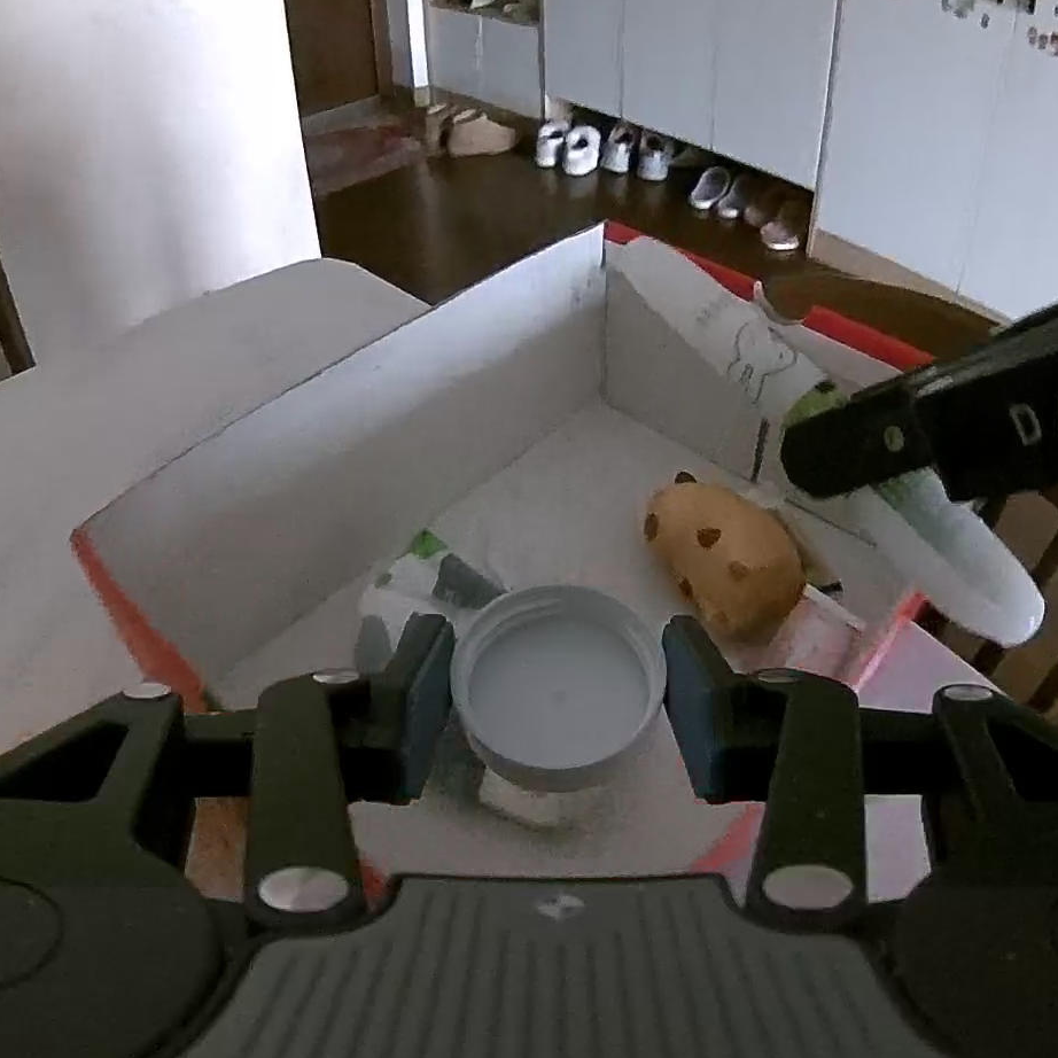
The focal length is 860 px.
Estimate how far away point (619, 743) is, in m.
0.13
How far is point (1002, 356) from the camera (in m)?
0.11
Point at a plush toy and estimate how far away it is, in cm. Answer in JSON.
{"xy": [734, 559], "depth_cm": 31.3}
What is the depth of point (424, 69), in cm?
281.8
